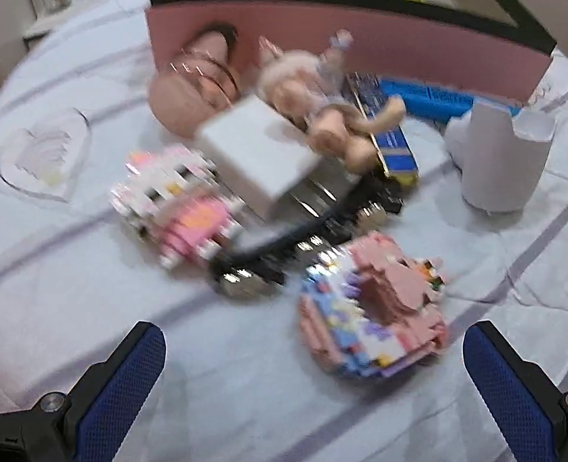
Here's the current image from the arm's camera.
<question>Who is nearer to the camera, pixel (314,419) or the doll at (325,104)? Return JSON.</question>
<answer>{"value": "pixel (314,419)"}</answer>
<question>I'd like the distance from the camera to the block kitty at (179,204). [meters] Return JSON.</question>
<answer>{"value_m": 0.139}</answer>
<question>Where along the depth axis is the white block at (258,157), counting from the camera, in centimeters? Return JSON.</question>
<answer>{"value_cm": 15.6}</answer>
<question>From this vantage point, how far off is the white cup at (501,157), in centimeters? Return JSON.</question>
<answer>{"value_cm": 14.4}</answer>
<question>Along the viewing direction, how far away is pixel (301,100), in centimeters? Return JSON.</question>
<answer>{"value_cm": 15.3}</answer>
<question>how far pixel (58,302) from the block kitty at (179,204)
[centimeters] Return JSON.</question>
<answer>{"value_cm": 7.2}</answer>
